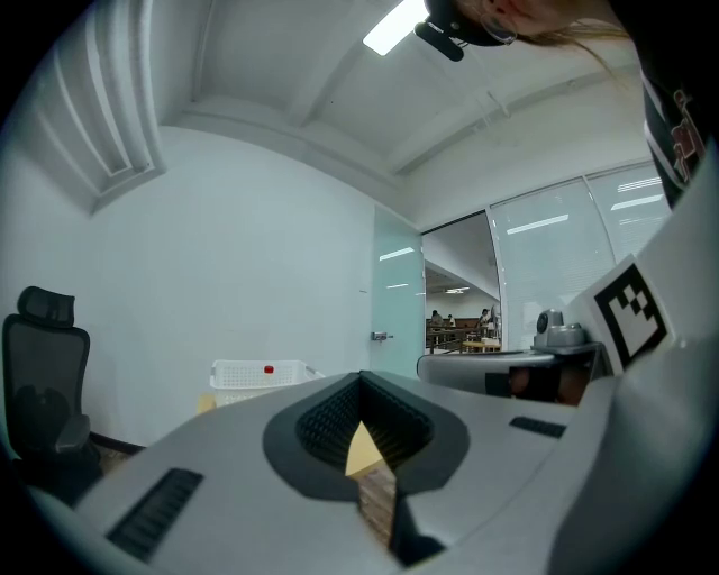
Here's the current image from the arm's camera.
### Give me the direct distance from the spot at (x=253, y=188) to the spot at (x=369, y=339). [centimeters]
approx 160 cm

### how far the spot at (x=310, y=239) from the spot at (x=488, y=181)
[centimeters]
My estimate is 208 cm.

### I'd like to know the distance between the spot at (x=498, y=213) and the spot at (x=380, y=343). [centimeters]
Looks like 182 cm.

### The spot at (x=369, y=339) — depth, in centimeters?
Around 154 cm.

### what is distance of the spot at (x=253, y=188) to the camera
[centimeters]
Somewhere near 105 cm.

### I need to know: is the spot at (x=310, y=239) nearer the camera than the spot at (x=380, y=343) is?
Yes.

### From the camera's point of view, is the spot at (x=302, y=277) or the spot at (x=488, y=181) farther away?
The spot at (x=488, y=181) is the more distant one.

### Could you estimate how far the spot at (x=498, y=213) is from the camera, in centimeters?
Looks like 140 cm.

